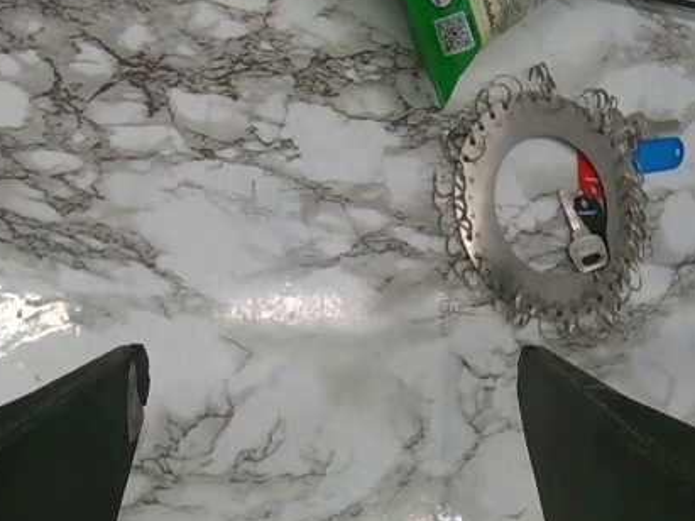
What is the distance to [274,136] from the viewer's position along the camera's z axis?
1.109 feet

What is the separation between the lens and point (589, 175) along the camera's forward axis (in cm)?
42.0

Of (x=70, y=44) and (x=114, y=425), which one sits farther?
(x=70, y=44)

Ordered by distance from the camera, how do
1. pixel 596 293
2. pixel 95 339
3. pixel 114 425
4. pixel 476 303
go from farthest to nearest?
pixel 596 293 → pixel 476 303 → pixel 95 339 → pixel 114 425

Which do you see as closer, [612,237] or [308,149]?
[308,149]

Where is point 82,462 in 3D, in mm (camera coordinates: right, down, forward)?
(-46, 35, 114)

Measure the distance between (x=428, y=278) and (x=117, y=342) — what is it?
16.4 cm

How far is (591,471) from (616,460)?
0.011 m

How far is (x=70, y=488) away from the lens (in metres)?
0.109

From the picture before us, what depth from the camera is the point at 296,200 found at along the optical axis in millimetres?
337

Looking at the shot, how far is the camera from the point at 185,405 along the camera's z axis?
0.300 metres

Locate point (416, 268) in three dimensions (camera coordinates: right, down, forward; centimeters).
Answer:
(3.8, 0.4, 36.0)

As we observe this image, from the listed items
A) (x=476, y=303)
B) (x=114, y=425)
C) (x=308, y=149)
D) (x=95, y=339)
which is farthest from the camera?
(x=476, y=303)

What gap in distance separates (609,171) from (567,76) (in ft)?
0.219

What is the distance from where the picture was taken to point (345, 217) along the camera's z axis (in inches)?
13.66

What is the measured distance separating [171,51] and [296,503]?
0.225m

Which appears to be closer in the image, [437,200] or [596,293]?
[437,200]

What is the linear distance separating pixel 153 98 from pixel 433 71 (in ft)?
0.466

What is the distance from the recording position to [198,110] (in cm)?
32.4

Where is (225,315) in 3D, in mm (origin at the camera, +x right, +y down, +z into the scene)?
(-57, 26, 314)

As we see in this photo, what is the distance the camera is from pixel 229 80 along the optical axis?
333 mm

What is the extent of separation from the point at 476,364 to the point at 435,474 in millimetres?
64

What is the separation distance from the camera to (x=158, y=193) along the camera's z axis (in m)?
0.310
